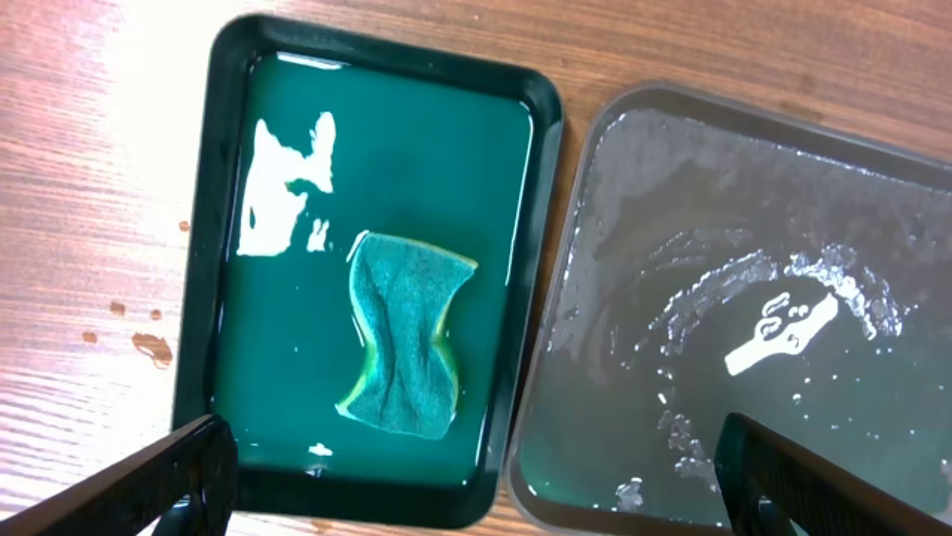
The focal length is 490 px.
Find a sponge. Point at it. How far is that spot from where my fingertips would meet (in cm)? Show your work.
Where the fingertips would meet: pixel (472, 440), depth ~ 9.5 cm
Sponge: pixel (408, 274), depth ~ 27.1 cm
Ahead = object depth - fingertip depth = 27.1 - 9.5 = 17.6 cm
Right of the fingertips ~ -3.8 cm
Down from the fingertips ~ -3.1 cm
Straight-line distance = sqrt(ahead**2 + right**2 + down**2) = sqrt(17.6**2 + (-3.8)**2 + (-3.1)**2) = 18.3 cm
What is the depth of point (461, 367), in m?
0.31
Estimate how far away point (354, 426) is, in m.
0.31
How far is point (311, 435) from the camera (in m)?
0.30
